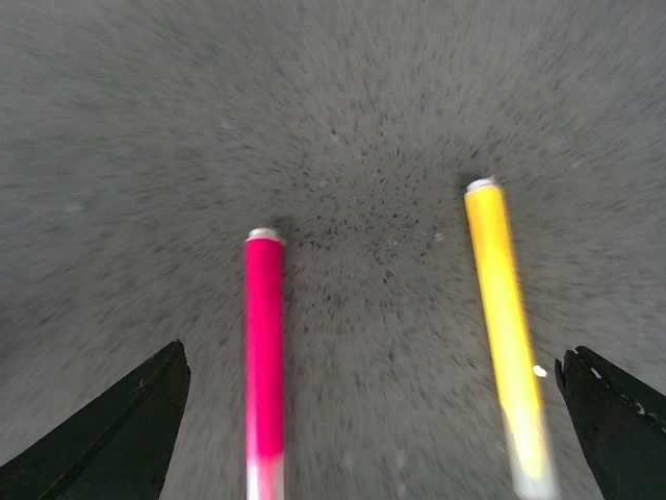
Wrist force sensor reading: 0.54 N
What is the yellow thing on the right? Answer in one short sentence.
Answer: It is a thin, straight stick with a pale tip, a bit like a pen or marker.
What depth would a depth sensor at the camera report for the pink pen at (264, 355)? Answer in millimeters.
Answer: 187mm
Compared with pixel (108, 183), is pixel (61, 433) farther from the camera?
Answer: no
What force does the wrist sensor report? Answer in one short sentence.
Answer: The wrist force sensor reports 0.54 N.
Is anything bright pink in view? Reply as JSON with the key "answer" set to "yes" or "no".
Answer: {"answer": "yes"}
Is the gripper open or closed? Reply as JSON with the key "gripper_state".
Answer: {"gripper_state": "open"}
